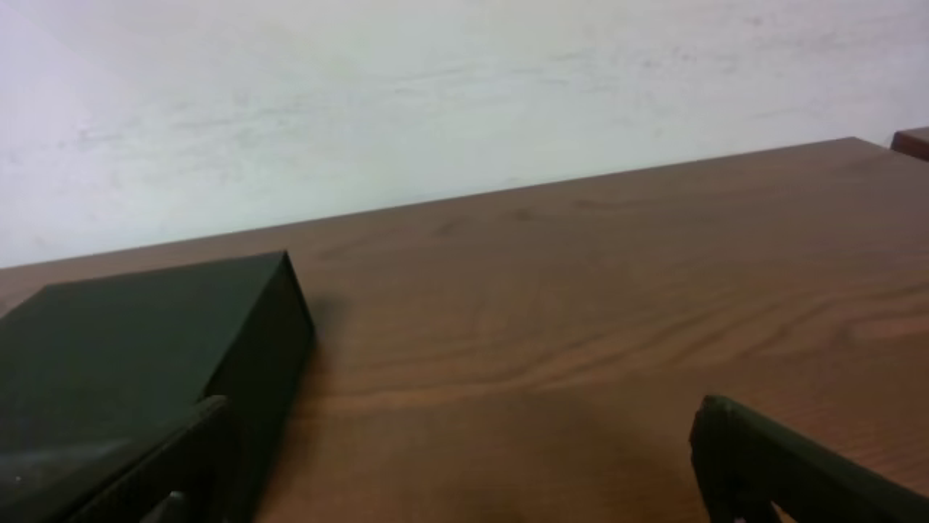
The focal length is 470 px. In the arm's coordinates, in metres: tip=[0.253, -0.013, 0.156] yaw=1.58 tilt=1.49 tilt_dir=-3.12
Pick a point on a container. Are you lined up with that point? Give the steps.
Container: at (138, 362)
Going straight down, the gripper lands: below the image
Offset right in the image: about -0.205 m
Offset up in the image: about 0.141 m
Image right, in the arm's axes = (cos(yaw), sin(yaw)) = (cos(1.58), sin(1.58)) = (-0.009, 1.000)
Image up, in the arm's axes = (-sin(yaw), cos(yaw)) = (-1.000, -0.009)
Move = offset right * image right + offset up * image up = -0.205 * (-0.009, 1.000) + 0.141 * (-1.000, -0.009) = (-0.139, -0.206) m
Target = tip + move = (0.253, -0.013) + (-0.139, -0.206) = (0.114, -0.219) m
Distance to move = sqrt((-0.139)^2 + (-0.206)^2) = 0.249 m
Lined up (within 0.02 m)? 0.249 >= 0.02, so no
